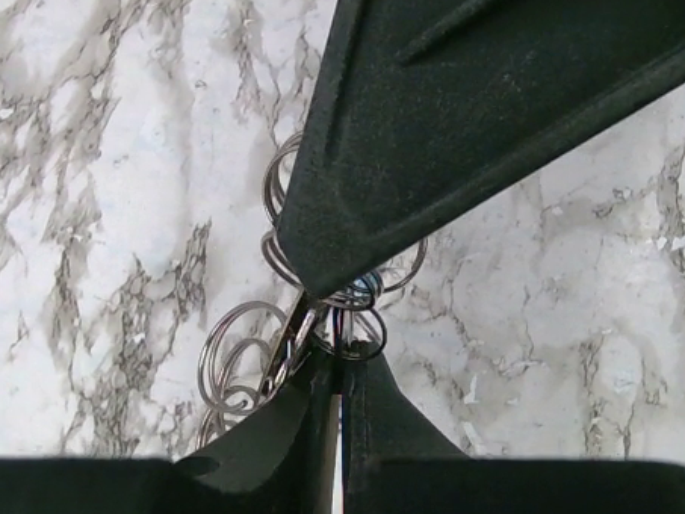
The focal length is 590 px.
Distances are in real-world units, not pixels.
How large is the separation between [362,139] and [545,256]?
1.029ft

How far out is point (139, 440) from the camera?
1.277 ft

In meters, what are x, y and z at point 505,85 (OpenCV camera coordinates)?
(0.023, -0.024, 0.083)

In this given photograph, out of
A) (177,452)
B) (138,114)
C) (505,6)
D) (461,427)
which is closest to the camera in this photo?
(505,6)

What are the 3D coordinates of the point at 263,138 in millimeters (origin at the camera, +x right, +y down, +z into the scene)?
(-54, -82, 421)

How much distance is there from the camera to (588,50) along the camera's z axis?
0.266 ft

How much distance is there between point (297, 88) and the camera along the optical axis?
425mm

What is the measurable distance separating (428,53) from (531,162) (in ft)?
0.07

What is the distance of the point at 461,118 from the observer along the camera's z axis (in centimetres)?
8.5

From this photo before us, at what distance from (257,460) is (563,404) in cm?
32.0

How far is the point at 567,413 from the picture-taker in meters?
0.35

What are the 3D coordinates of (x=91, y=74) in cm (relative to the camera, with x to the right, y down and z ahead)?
(-18.6, -13.5, 45.4)

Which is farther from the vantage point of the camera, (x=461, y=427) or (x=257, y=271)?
(x=257, y=271)

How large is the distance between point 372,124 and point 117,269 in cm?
36.8

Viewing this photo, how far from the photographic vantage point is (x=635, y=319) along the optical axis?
0.36m

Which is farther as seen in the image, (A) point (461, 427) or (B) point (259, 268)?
(B) point (259, 268)

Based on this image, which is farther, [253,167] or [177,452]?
[253,167]

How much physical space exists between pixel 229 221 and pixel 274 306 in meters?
0.07

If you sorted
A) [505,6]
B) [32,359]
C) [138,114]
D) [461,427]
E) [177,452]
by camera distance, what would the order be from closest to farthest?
[505,6], [461,427], [177,452], [32,359], [138,114]

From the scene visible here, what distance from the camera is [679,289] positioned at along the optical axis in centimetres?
35.6

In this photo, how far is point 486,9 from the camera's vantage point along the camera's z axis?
8.2 cm

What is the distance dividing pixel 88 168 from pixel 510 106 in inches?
16.20

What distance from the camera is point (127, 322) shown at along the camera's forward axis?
0.41 m
